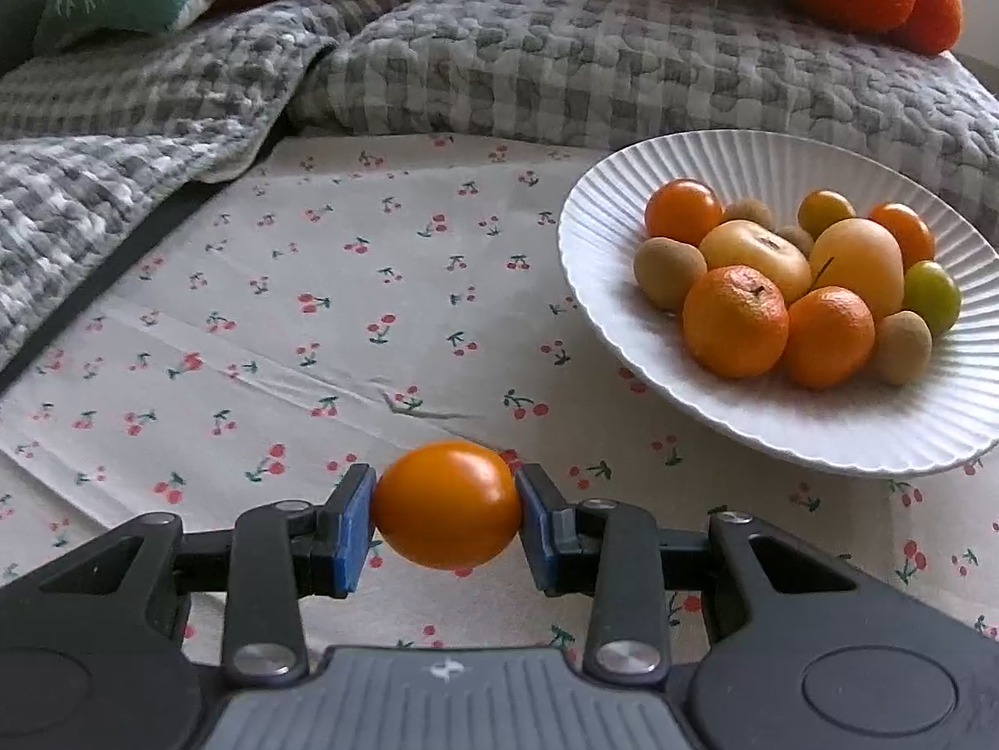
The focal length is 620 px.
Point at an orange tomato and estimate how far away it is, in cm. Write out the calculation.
Pixel: (447, 507)
Endpoints: (378, 528), (513, 486)
Size in the image = √((513 − 378)² + (528 − 486)²) = 141 px
Actual size ≈ 2.9 cm
Depth = focal length × actual size ÷ size in the image = 620 × 2.9 ÷ 141 = 12.8 cm
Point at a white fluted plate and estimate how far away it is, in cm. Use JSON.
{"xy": [861, 429], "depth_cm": 16.8}
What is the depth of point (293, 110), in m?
0.421
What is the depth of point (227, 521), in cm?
20.5
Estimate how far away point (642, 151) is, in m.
0.280
